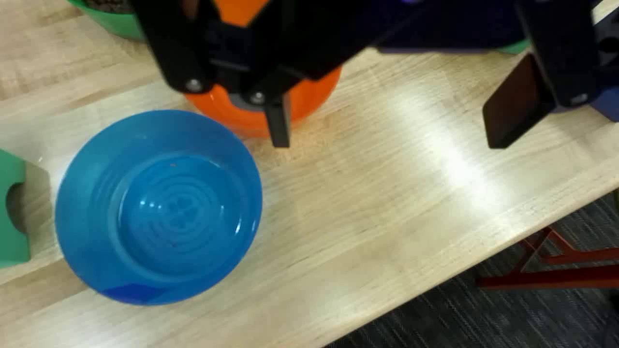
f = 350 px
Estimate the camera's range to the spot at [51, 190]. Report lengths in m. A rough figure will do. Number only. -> 0.35
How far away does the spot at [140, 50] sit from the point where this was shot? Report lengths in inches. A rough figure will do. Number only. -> 15
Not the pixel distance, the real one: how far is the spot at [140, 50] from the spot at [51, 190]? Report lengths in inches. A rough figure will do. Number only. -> 7
